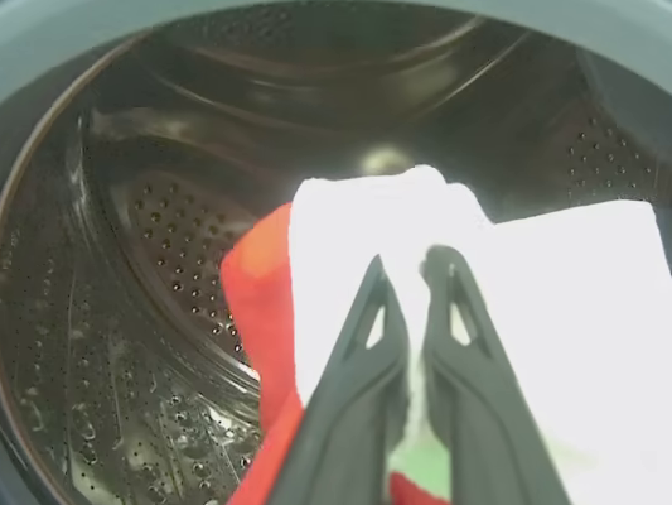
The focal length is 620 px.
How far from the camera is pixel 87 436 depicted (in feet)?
0.92

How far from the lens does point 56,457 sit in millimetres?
275

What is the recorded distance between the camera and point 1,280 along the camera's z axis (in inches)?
10.36

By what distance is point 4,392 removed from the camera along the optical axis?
26.9 centimetres
